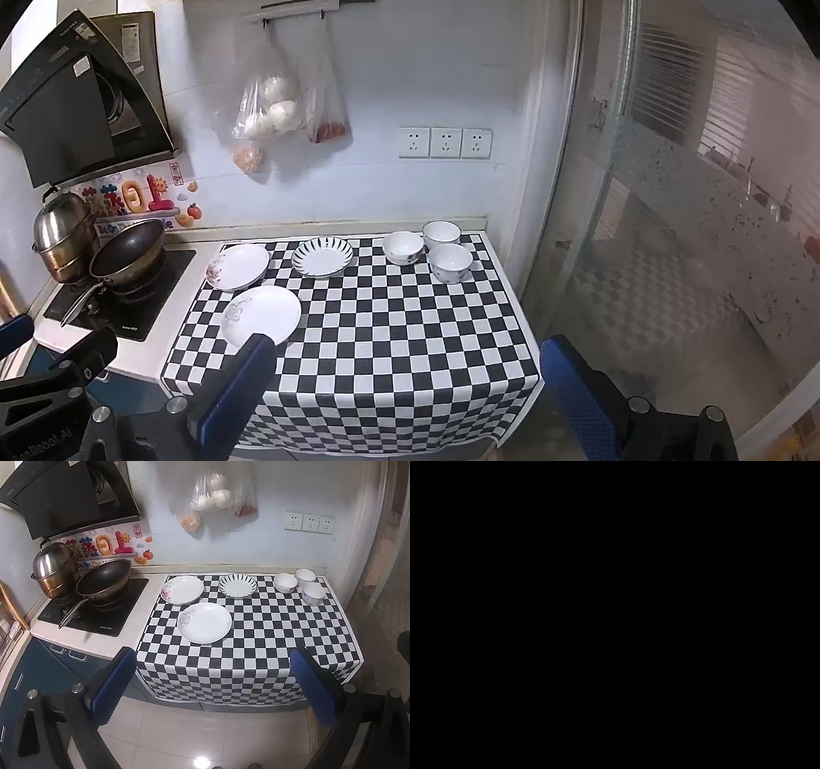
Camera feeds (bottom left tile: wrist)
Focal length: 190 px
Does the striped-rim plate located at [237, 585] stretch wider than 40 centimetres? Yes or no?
No

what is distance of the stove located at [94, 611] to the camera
80.8 centimetres

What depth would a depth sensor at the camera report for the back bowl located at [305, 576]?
83.4 centimetres

